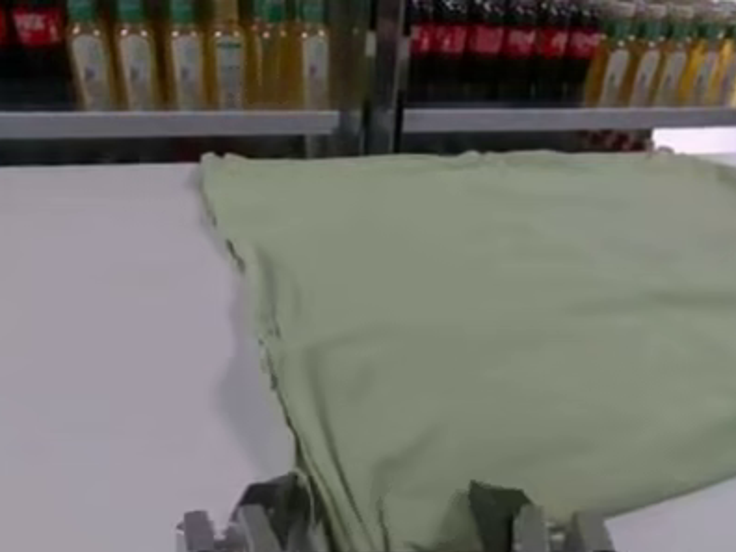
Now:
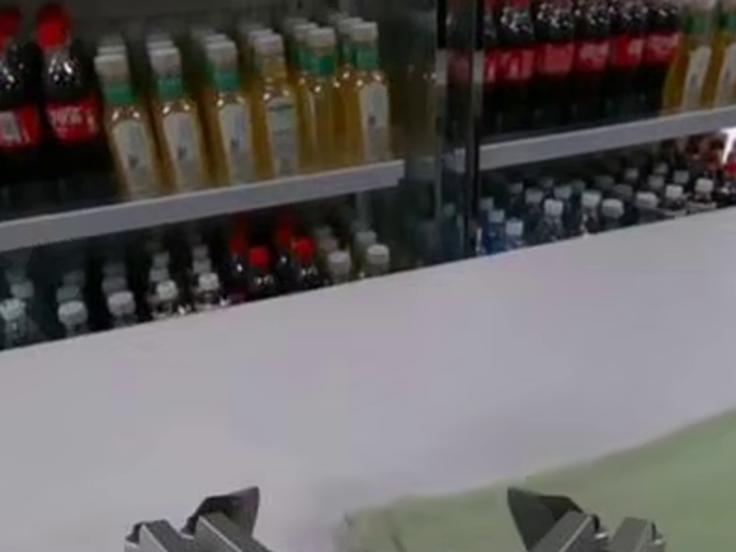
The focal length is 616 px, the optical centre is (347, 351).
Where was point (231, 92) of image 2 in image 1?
[185, 24]
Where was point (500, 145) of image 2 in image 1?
[426, 112]
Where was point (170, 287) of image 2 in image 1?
hidden
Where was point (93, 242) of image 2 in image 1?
[50, 146]
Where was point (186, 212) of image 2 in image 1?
[136, 130]
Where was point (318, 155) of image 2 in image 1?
[262, 94]
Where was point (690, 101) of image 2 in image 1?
[608, 98]
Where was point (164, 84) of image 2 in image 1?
[124, 7]
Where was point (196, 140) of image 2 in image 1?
[149, 63]
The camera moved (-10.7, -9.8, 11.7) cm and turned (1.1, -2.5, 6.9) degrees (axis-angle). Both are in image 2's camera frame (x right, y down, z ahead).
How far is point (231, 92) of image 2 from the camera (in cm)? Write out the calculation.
Same point in image 1: (185, 24)
Lens distortion: small
Without the rotation = (185, 24) rotated by (-1.1, 2.5, -6.9) degrees = (178, 62)
Parallax in x = 178 - 231 = -53 px
Pixels from centre = 178 - 347 = -169 px
Depth = (focal length * move right - pixels from centre * move ahead) / parallax = (616 * (-10.7) - (-169) * 11.7) / (-53) = (-6591.2 - (-1977.3)) / (-53) = -4613.9 / (-53) = 87.1 cm
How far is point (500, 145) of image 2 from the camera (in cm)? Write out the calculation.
Same point in image 1: (426, 112)
Lens distortion: small
Without the rotation = (426, 112) rotated by (-1.1, 2.5, -6.9) degrees = (424, 115)
Parallax in x = 424 - 500 = -76 px
Pixels from centre = 424 - 347 = 77 px
Depth = (focal length * move right - pixels from centre * move ahead) / parallax = (616 * (-10.7) - 77 * 11.7) / (-76) = (-6591.2 - 900.9) / (-76) = -7492.1 / (-76) = 98.6 cm
